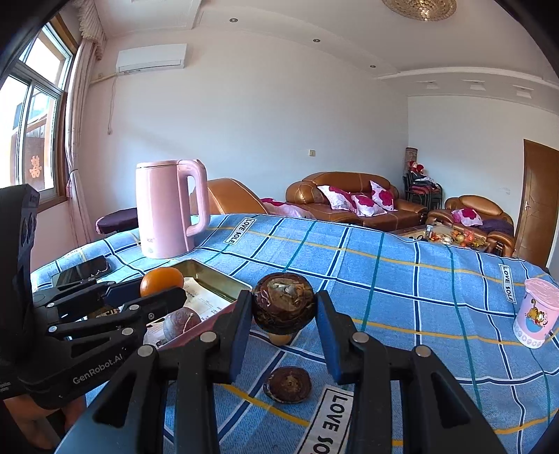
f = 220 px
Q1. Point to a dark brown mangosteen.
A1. (284, 306)

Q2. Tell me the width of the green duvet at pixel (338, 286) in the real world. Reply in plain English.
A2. I can't find the green duvet in this picture.

